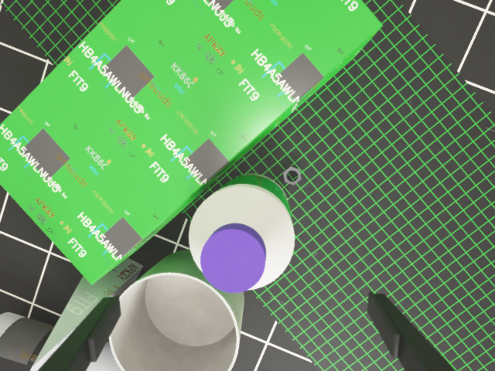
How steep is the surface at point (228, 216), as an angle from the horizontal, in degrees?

57°

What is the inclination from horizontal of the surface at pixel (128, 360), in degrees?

88°

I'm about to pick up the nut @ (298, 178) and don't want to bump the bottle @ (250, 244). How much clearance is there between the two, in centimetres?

0.5 cm

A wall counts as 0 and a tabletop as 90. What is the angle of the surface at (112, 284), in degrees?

0°

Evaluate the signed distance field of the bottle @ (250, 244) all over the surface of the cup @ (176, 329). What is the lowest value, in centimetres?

1.5 cm

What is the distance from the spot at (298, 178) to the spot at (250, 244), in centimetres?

12.6 cm

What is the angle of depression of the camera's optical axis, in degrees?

82°

